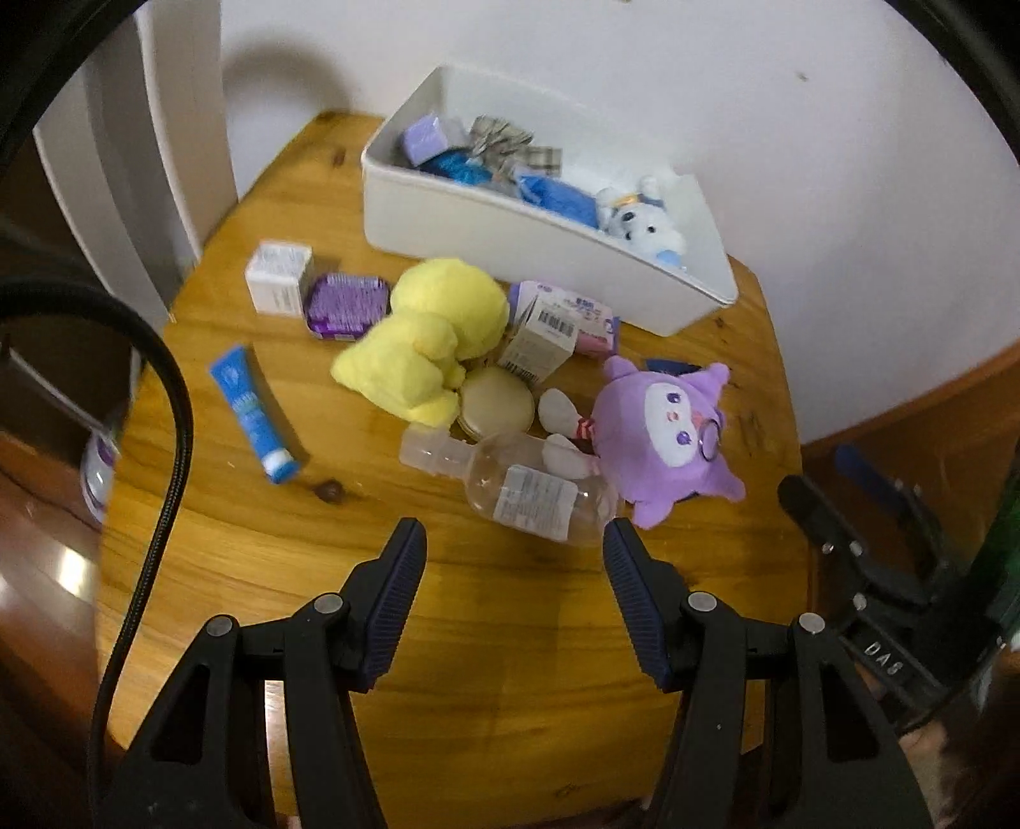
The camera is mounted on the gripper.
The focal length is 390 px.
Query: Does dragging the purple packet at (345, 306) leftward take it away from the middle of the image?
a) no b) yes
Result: b
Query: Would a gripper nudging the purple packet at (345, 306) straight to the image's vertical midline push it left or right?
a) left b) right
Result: b
